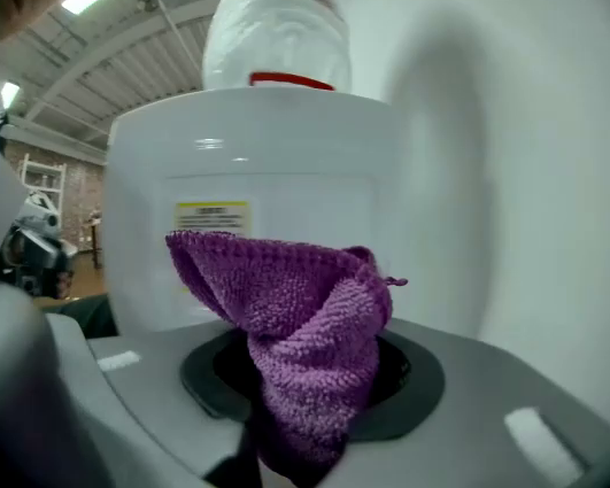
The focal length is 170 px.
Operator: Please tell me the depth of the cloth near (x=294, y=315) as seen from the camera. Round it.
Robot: 0.06 metres
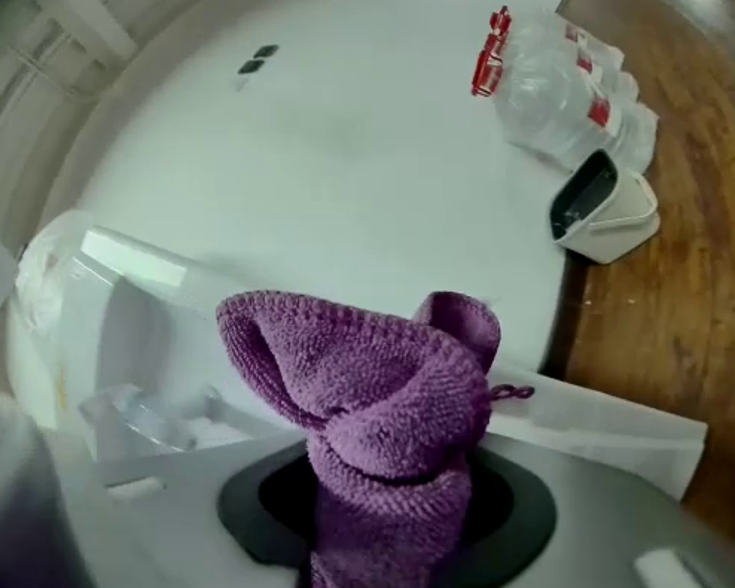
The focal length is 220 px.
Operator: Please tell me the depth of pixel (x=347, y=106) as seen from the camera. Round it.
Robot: 0.55 metres
